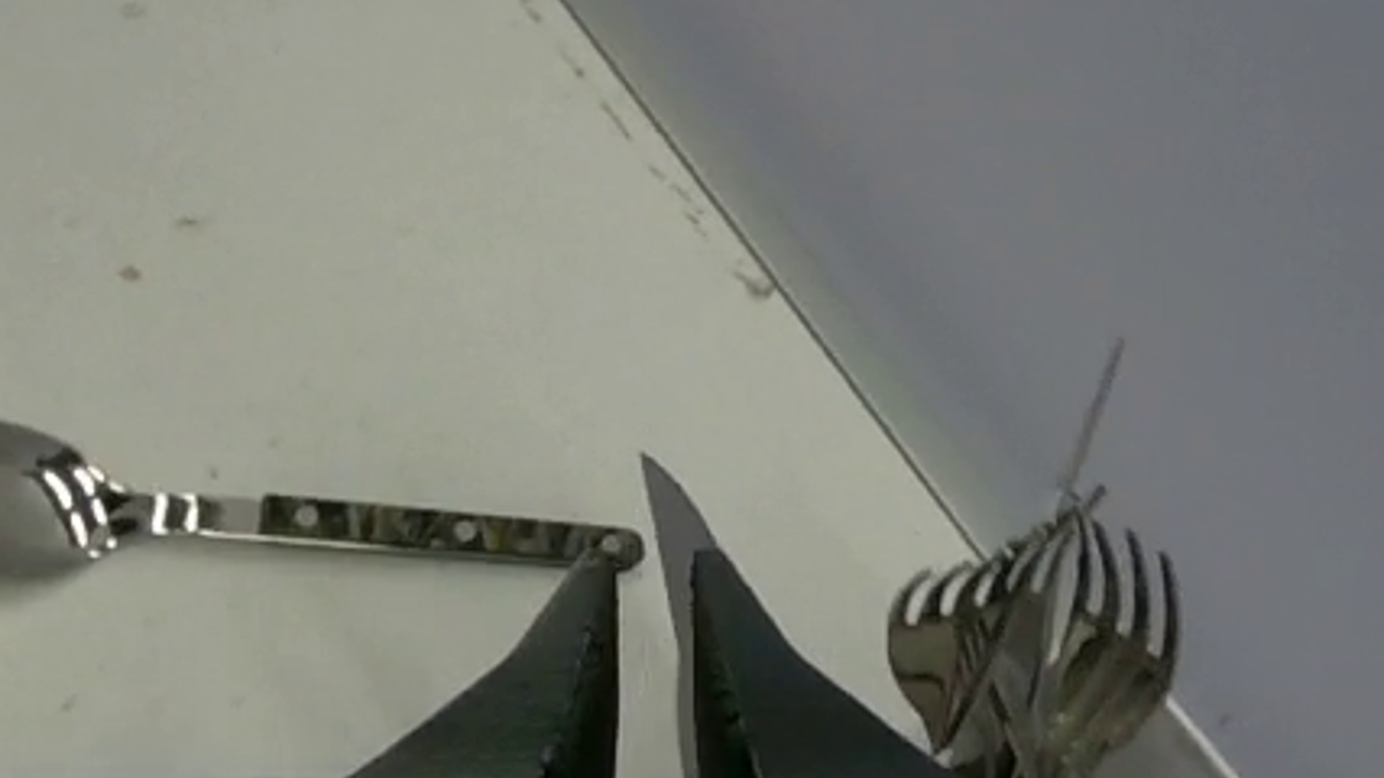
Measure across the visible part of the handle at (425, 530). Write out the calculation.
Physical size ≈ 14.7 cm
Edges: (143, 508), (644, 548)
Apparent size = √((644 − 143)² + (548 − 508)²) = 503 px
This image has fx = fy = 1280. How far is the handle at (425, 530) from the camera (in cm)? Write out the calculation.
Distance = focal length × physical size ÷ apparent size = 1280 × 14.7 ÷ 503 = 37.4 cm
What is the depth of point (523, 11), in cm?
50.6
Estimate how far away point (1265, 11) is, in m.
0.349
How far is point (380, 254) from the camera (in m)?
0.423
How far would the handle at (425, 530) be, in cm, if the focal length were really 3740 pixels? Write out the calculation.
Distance = focal length × physical size ÷ apparent size = 3740 × 14.7 ÷ 503 = 109.3 cm
